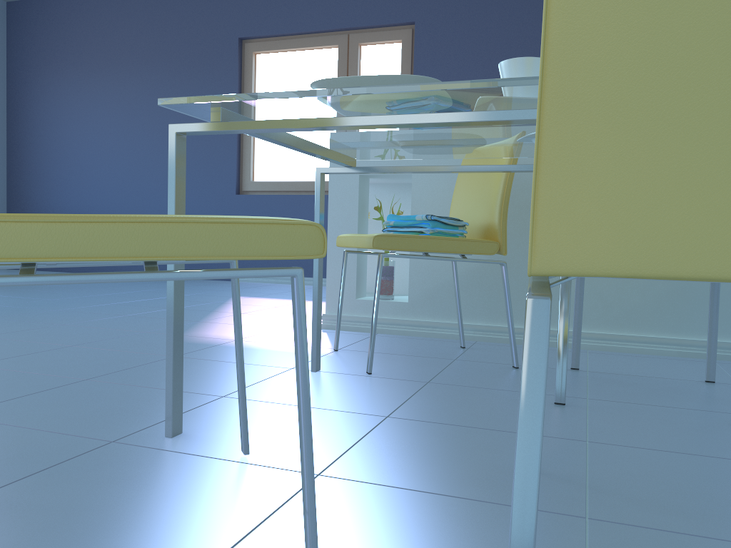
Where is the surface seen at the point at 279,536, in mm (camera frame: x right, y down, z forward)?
(-104, 317, 763)

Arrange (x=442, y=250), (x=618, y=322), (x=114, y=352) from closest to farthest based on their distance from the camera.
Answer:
(x=442, y=250)
(x=114, y=352)
(x=618, y=322)

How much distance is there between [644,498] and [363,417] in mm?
556

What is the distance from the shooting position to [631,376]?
1.78 m

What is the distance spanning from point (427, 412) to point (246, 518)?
23.7 inches

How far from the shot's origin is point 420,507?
86 cm

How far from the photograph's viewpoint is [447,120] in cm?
94

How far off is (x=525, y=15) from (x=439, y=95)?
153 inches

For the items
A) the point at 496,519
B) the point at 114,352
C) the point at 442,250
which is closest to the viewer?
the point at 496,519

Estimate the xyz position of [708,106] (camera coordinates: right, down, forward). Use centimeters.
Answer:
(29, -14, 53)

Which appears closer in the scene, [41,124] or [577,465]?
[577,465]

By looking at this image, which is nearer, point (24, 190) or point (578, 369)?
point (578, 369)

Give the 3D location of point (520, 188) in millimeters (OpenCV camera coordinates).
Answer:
(559, -311, 2291)

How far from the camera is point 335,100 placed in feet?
3.25

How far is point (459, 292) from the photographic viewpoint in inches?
84.9

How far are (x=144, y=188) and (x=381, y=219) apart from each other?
3.59 meters

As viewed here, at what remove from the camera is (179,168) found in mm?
1111

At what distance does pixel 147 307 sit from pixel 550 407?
2317 mm

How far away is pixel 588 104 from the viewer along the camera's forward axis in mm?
569

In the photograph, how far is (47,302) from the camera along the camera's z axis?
10.6ft

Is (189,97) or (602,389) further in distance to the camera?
(602,389)

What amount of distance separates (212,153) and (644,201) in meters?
5.01

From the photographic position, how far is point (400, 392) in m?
1.52
